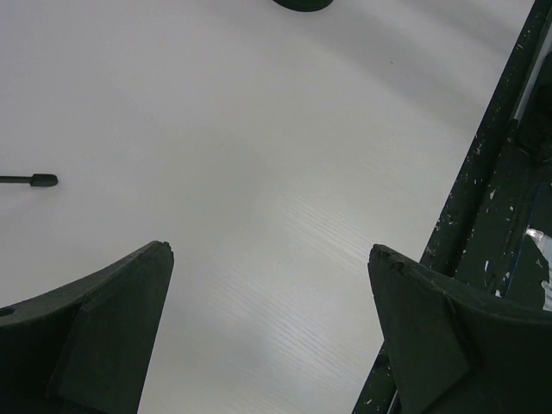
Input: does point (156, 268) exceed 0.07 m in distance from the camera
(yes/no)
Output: Yes
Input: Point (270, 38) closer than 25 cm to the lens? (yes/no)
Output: No
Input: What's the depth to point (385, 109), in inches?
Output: Roughly 17.0 in from the viewpoint.
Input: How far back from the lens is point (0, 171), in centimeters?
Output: Estimated at 33.0 cm.
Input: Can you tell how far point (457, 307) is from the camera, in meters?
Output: Roughly 0.080 m.
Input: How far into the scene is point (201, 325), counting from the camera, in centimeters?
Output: Maybe 31.5 cm.
